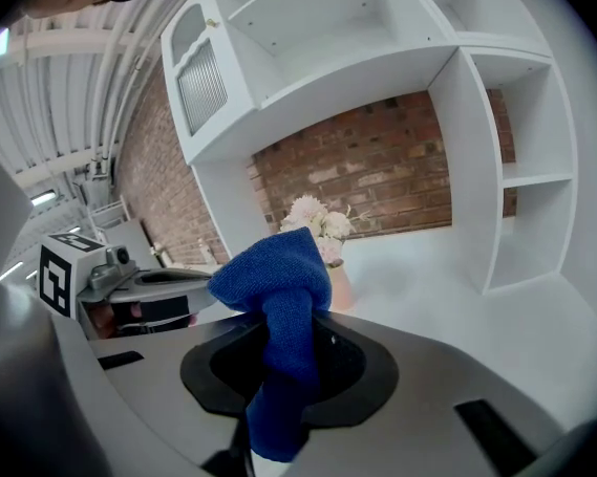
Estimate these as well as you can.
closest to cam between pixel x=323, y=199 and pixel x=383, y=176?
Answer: Pixel x=383, y=176.
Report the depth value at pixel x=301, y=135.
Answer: ~53.4 cm.
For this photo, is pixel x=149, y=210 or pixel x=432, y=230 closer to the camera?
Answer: Pixel x=432, y=230.
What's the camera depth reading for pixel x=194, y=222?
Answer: ~105.5 cm.
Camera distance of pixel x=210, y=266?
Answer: ~109.1 cm.
